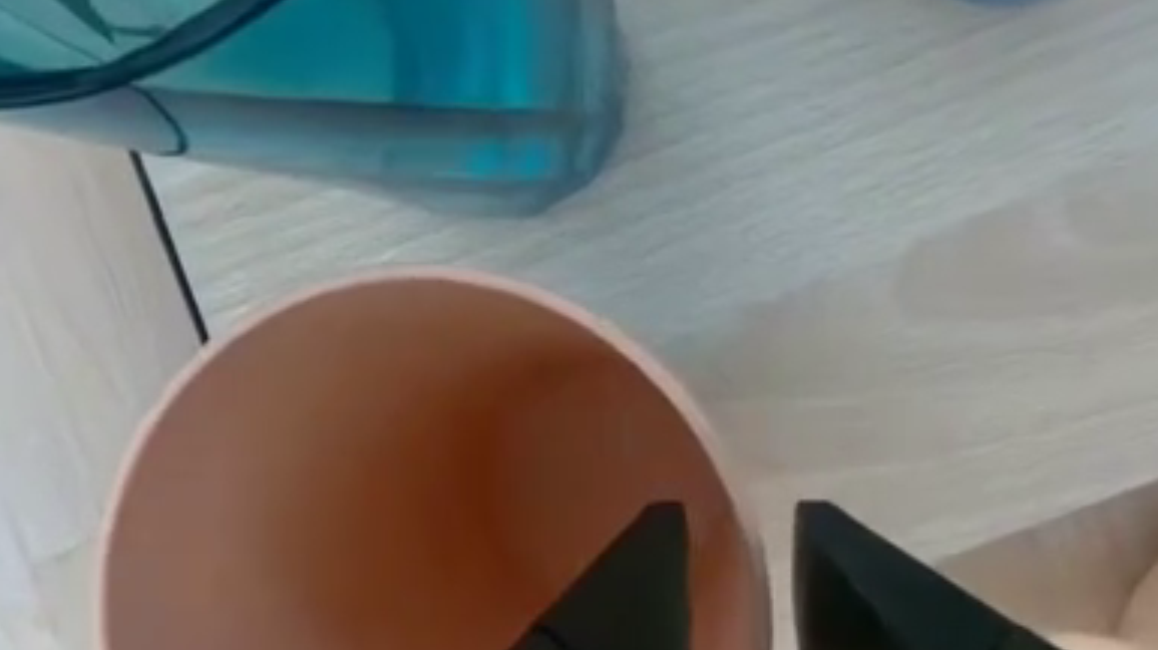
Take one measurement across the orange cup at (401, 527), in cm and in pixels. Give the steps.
True span: about 7.5 cm
Edge pixels: (126, 473), (769, 601)
Apparent span = sqrt((769 - 126)^2 + (601 - 473)^2) = 656 px
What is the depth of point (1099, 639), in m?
0.250
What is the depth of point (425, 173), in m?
0.147
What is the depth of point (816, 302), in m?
0.228
